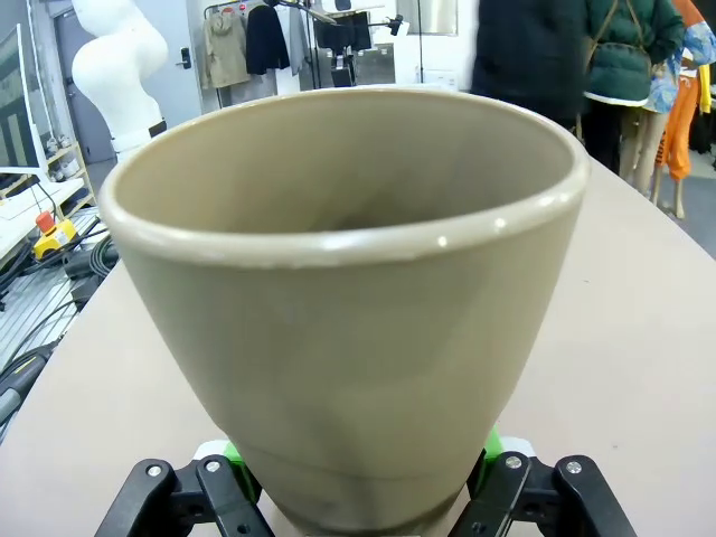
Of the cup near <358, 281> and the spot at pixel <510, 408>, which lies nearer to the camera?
The cup near <358, 281>.
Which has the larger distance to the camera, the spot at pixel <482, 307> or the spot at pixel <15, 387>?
The spot at pixel <15, 387>.
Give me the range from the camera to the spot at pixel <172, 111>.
335.1 centimeters.
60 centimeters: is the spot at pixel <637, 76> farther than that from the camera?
Yes.
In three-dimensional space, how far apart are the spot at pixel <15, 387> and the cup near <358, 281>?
51.6 centimeters.
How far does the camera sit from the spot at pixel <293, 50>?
333.6 centimeters.
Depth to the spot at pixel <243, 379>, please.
6.1 centimeters.
